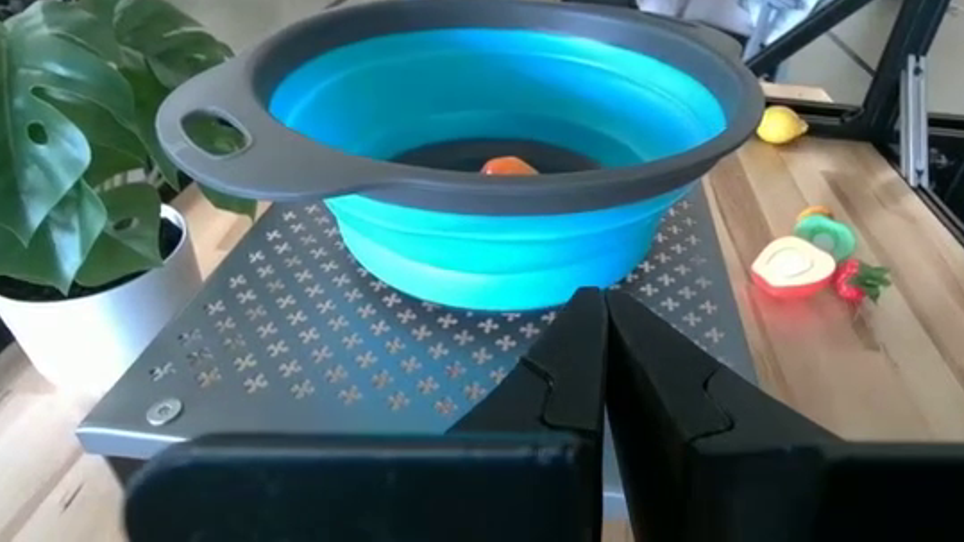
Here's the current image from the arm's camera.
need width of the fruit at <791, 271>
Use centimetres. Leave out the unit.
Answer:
5.4
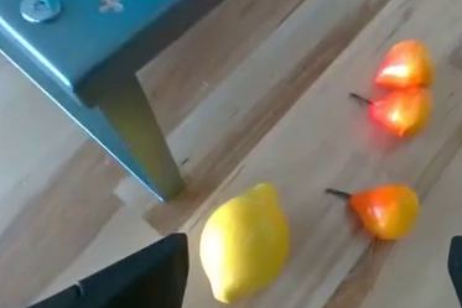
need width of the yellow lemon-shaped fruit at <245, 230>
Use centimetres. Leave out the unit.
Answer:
4.5
